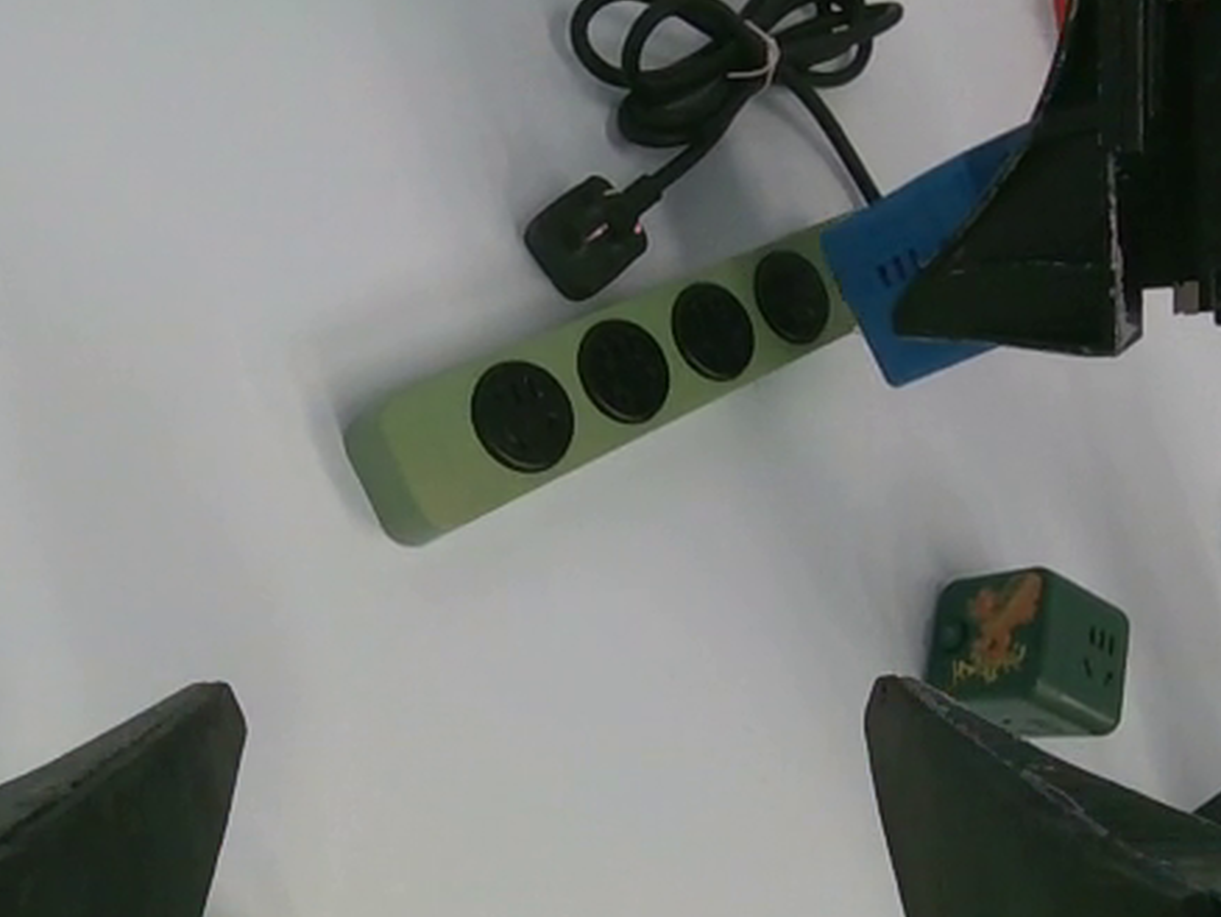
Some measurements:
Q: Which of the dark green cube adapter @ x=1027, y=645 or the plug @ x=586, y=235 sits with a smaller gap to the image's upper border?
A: the plug
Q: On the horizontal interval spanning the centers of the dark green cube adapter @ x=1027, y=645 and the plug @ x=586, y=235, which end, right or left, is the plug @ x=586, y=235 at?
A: left
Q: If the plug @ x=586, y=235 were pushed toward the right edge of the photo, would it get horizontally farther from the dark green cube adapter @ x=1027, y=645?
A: no
